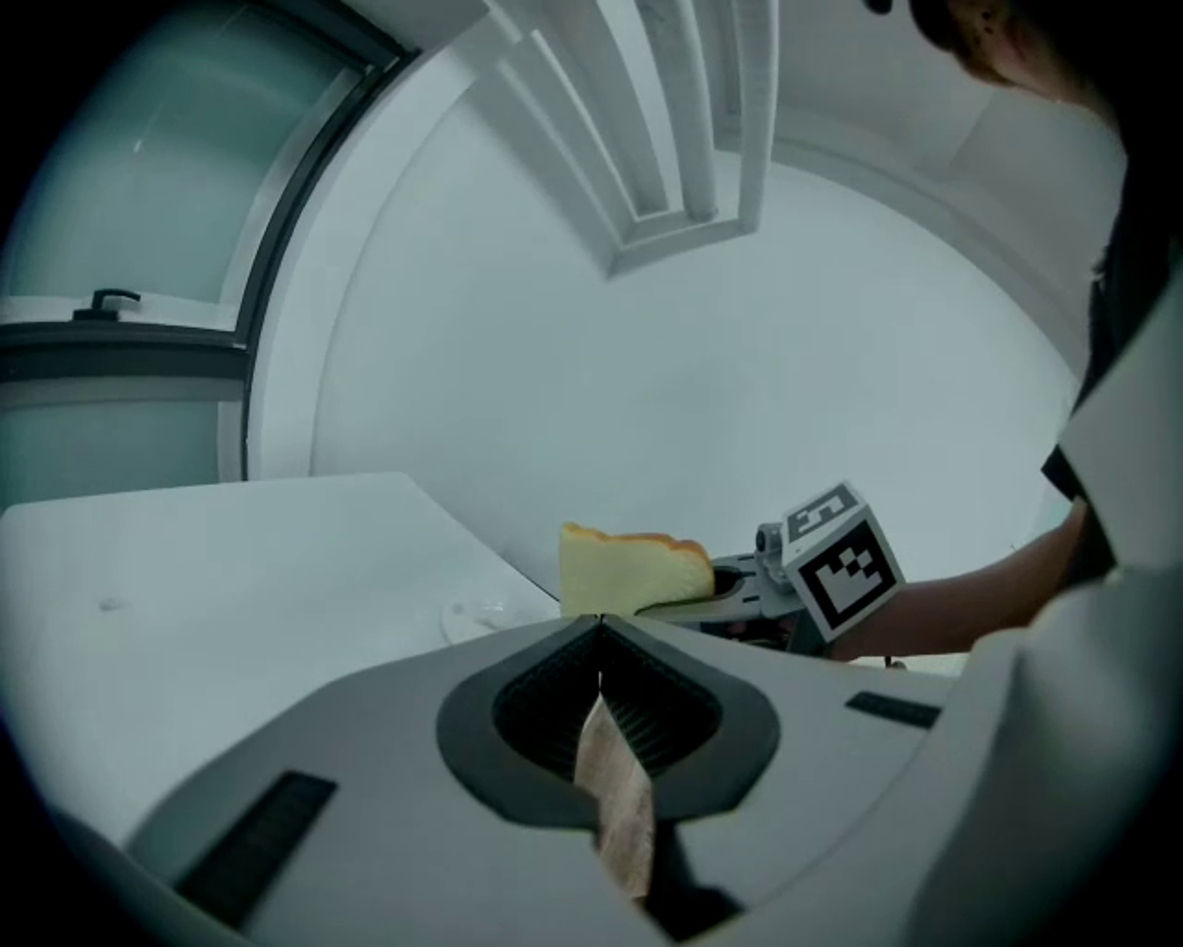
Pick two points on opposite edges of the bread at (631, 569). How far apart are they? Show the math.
Actual span ≈ 12.4 cm
Edges: (561, 569), (712, 569)
Apparent span = 712 - 561 = 151 px
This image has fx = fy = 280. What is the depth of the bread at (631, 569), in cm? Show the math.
Depth = focal length · actual span / apparent span = 280 · 12.4 / 151 = 23.0 cm
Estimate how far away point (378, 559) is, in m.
0.322
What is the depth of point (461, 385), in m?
0.748
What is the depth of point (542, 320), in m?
0.901
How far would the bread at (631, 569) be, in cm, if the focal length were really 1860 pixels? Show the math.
Depth = focal length · actual span / apparent span = 1860 · 12.4 / 151 = 152.7 cm
